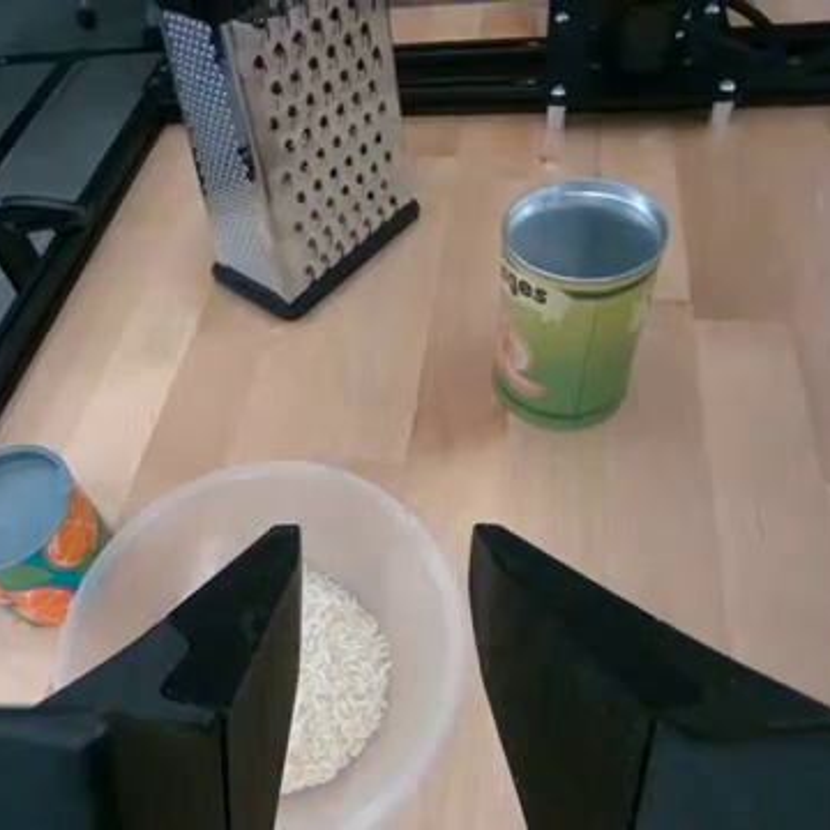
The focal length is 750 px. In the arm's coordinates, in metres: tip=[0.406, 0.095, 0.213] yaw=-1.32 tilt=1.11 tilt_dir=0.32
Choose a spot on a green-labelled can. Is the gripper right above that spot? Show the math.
Green-labelled can: pixel (586, 231)
Going straight down, the gripper lands: below the image
Gap right in the image ≈ 0.095 m
Gap up in the image ≈ 0.221 m
Image right, in the arm's axes = (cos(yaw), sin(yaw)) = (cos(-1.32), sin(-1.32)) = (0.248, -0.969)
Image up, in the arm's axes = (-sin(yaw), cos(yaw)) = (0.969, 0.248)
Move = gap right · image right + gap up · image up = 0.095 · (0.248, -0.969) + 0.221 · (0.969, 0.248) = (0.238, -0.037) m
Target = tip + move = (0.406, 0.095) + (0.238, -0.037) = (0.644, 0.058) m
Distance to move = √(0.238² + (-0.037)²) = 0.241 m
Lined up (within 0.02 m)? 0.241 ≥ 0.02, so no
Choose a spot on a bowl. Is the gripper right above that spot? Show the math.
Bowl: pixel (365, 540)
Going straight down, the gripper lands: below the image
Gap right in the image ≈ -0.014 m
Gap up in the image ≈ 0.121 m
Image right, in the arm's axes = (cos(yaw), sin(yaw)) = (cos(-1.32), sin(-1.32)) = (0.248, -0.969)
Image up, in the arm's axes = (-sin(yaw), cos(yaw)) = (0.969, 0.248)
Move = gap right · image right + gap up · image up = -0.014 · (0.248, -0.969) + 0.121 · (0.969, 0.248) = (0.114, 0.044) m
Target = tip + move = (0.406, 0.095) + (0.114, 0.044) = (0.520, 0.139) m
Distance to move = √(0.114² + 0.044²) = 0.122 m
Lined up (within 0.02 m)? 0.122 ≥ 0.02, so no
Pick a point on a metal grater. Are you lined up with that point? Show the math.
Metal grater: pixel (284, 72)
Going straight down, the gripper lands: below the image
Gap right in the image ≈ -0.032 m
Gap up in the image ≈ 0.311 m
Image right, in the arm's axes = (cos(yaw), sin(yaw)) = (cos(-1.32), sin(-1.32)) = (0.248, -0.969)
Image up, in the arm's axes = (-sin(yaw), cos(yaw)) = (0.969, 0.248)
Move = gap right · image right + gap up · image up = -0.032 · (0.248, -0.969) + 0.311 · (0.969, 0.248) = (0.293, 0.108) m
Target = tip + move = (0.406, 0.095) + (0.293, 0.108) = (0.699, 0.203) m
Distance to move = √(0.293² + 0.108²) = 0.312 m
Lined up (within 0.02 m)? 0.312 ≥ 0.02, so no
